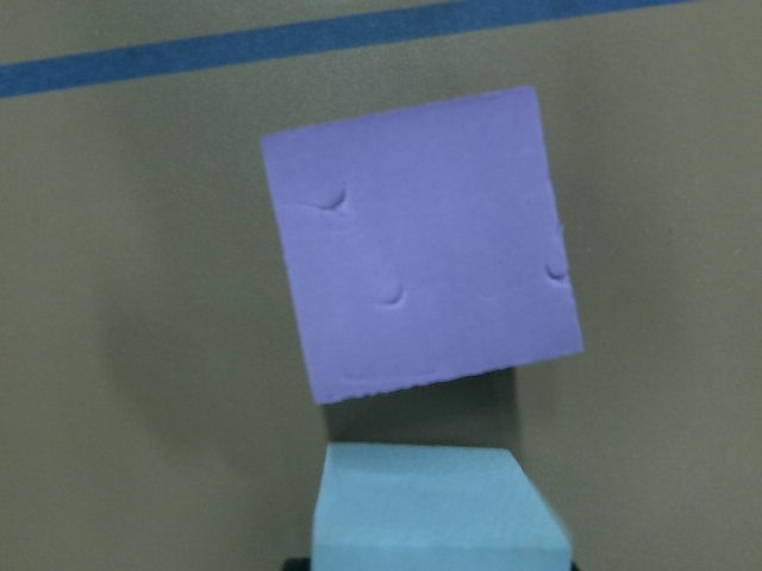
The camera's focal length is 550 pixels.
Is the measured width of the purple block at (422, 234) below 9.5 cm? Answer in JSON.
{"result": true}
What camera-frame translation would place the purple block at (422, 234) exactly where the blue block at (400, 508) is (left/right, up/down, forward/back)? Give it in cm. Roughly is fine. Use signs: + is right and down and forward. Answer in JSON.
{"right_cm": 0, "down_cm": 7, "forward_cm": 1}
